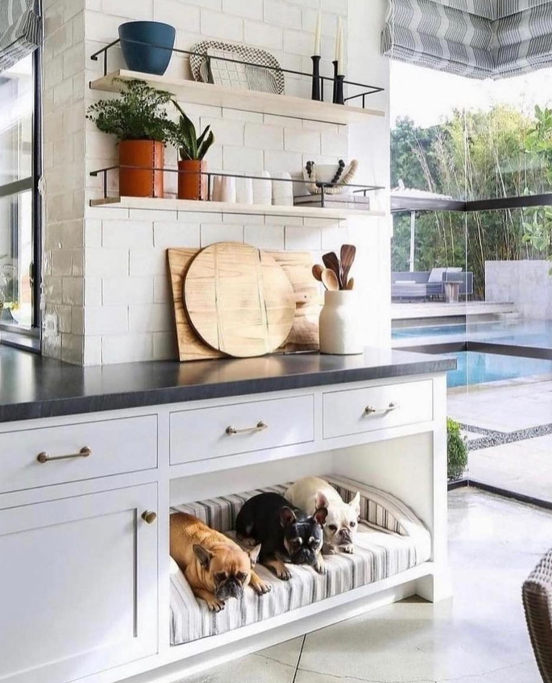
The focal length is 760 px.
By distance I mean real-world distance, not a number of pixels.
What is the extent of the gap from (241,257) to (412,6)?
5.07 ft

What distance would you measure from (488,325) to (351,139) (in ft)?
4.20

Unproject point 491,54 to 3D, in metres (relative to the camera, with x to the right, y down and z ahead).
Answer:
(1.09, -1.45, 3.79)

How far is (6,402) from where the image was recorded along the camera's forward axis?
186 centimetres

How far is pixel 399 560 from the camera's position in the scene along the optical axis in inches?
106

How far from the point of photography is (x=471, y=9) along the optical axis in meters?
3.68

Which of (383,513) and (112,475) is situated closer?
(112,475)

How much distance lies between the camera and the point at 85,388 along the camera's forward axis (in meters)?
2.09

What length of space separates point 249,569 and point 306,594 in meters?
0.27

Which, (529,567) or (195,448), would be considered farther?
(529,567)

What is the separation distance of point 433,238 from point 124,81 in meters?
1.89

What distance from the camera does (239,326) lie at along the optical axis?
2834 mm

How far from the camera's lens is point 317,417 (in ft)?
8.04

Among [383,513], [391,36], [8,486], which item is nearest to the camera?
[8,486]

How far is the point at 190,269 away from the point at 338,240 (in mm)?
773

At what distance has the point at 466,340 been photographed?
4.01 m

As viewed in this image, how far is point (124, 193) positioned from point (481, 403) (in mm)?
2328

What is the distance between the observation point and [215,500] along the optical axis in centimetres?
283

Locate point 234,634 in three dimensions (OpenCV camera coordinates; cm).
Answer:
(-12, 88, 231)

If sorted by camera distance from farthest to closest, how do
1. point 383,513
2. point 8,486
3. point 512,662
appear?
1. point 383,513
2. point 512,662
3. point 8,486

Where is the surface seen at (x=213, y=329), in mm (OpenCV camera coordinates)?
(-226, -43, 2765)

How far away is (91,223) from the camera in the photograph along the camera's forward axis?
259 centimetres

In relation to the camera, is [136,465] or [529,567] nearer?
[136,465]
